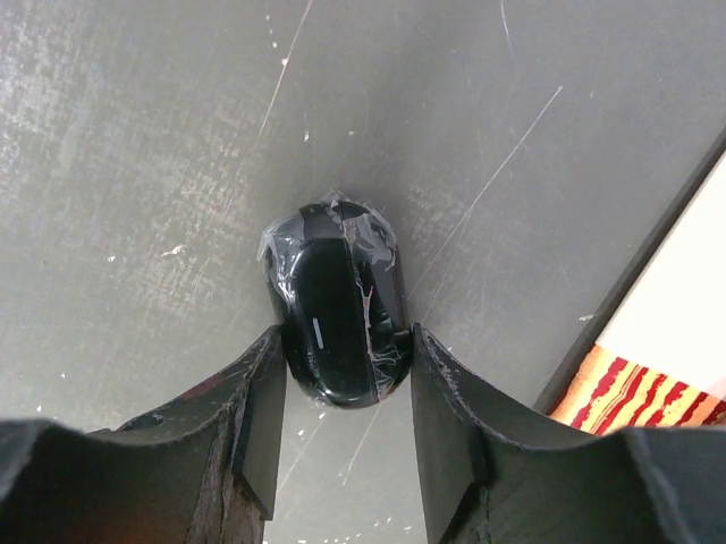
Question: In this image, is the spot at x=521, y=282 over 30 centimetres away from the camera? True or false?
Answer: False.

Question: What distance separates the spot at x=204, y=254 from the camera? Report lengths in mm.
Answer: I'd estimate 139 millimetres.

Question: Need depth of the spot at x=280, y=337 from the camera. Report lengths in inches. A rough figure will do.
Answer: 5 inches.

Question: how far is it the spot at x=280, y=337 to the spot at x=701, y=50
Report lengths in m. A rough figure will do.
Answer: Close to 0.15 metres.

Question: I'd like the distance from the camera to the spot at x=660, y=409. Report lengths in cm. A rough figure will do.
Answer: The camera is 18 centimetres from the spot at x=660, y=409.

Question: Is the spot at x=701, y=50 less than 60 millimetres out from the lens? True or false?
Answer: False.

